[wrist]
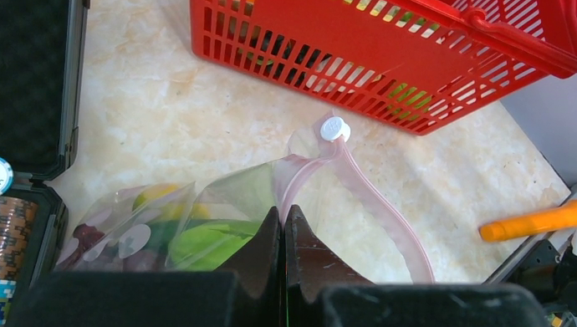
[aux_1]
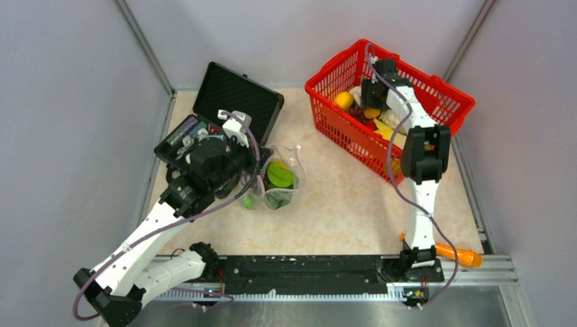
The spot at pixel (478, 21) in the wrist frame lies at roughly 13.3 inches from the camera.
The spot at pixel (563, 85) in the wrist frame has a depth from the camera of 26.1 inches.
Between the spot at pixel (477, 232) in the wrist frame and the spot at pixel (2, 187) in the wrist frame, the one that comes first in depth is the spot at pixel (2, 187) in the wrist frame.
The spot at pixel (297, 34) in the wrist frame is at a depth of 16.7 inches.
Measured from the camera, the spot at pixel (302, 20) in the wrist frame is 15.8 inches away.
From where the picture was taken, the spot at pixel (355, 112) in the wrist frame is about 22.2 inches away.
